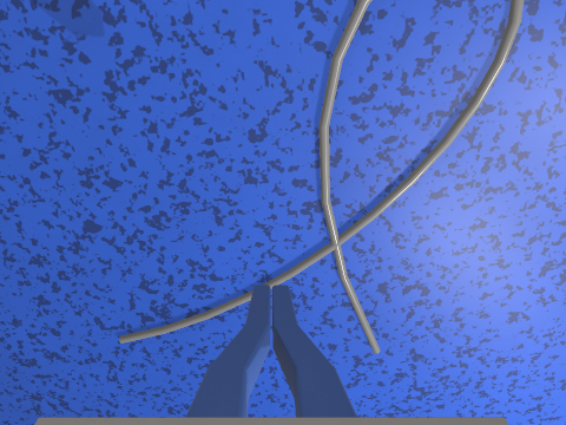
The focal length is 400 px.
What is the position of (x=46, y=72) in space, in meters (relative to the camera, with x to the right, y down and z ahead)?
(-0.123, -0.073, 0.203)

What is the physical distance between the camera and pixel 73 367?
0.311 metres

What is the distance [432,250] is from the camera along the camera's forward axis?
10.36 inches

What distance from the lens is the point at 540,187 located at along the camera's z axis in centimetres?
24.2

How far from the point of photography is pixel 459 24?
0.197 metres

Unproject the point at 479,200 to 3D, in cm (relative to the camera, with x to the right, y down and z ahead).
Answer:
(12.0, -0.8, 24.5)

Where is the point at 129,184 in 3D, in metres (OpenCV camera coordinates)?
(-0.092, -0.017, 0.235)

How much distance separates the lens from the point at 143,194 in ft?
0.781

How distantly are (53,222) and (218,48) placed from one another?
0.494 feet

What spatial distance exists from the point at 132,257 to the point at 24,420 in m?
0.216

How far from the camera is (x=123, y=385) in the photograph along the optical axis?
322 millimetres

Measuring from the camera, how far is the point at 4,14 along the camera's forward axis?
0.621 ft

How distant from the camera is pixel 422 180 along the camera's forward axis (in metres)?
0.238

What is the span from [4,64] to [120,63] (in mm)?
60

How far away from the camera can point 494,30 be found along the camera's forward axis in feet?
0.653

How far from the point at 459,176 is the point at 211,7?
16.6 cm
